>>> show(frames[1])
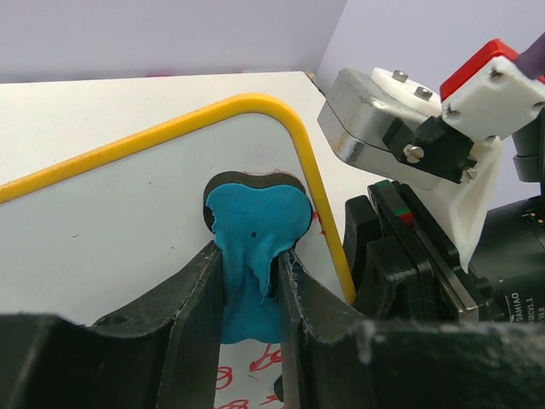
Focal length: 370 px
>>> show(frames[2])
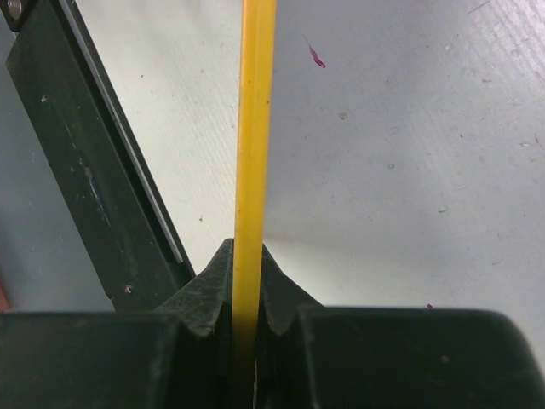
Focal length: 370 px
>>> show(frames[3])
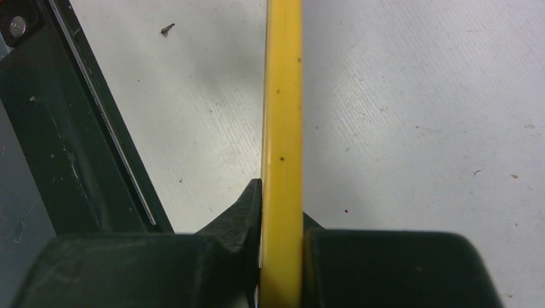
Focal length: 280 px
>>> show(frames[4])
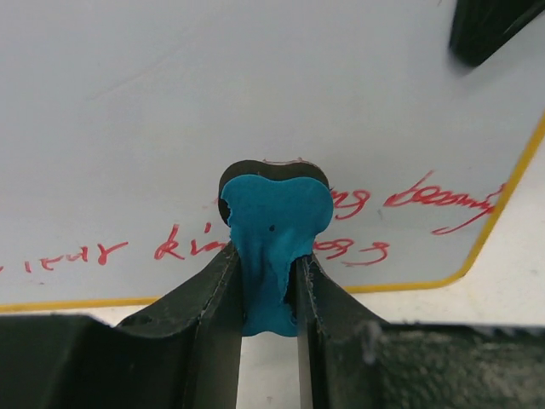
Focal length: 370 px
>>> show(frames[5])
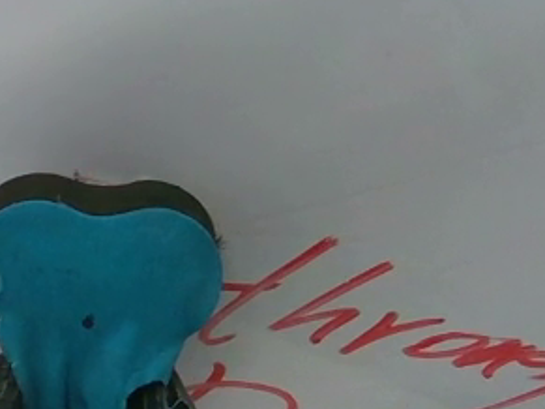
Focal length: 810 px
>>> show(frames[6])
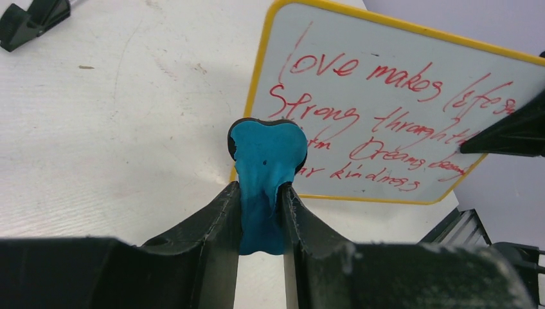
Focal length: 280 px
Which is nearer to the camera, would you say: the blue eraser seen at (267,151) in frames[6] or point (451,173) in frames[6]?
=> The blue eraser seen at (267,151) in frames[6] is closer.
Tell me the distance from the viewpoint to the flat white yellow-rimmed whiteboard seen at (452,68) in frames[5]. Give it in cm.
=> 12.4 centimetres, roughly.
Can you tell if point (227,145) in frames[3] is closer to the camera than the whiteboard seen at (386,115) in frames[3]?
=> nope
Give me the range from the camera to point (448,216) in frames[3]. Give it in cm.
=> Point (448,216) in frames[3] sits about 25.8 centimetres away.
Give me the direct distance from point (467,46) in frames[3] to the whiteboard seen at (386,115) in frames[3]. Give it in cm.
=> That's roughly 9.6 centimetres.
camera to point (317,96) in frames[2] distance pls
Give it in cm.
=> It's roughly 24.1 centimetres from the lens.
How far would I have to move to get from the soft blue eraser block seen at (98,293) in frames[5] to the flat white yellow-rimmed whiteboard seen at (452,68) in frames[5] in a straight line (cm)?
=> 6.0 centimetres or so.
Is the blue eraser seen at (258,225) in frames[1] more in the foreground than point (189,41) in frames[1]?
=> yep
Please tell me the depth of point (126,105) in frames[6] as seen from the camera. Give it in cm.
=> I'd say 28.2 centimetres.
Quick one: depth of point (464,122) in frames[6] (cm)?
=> Estimated at 30.0 centimetres.
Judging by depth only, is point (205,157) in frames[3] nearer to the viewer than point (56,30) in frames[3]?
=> yep
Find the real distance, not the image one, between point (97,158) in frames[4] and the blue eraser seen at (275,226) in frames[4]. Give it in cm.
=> Around 8.7 centimetres, point to point.
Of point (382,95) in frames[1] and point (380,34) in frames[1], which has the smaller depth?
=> I'd say point (382,95) in frames[1].
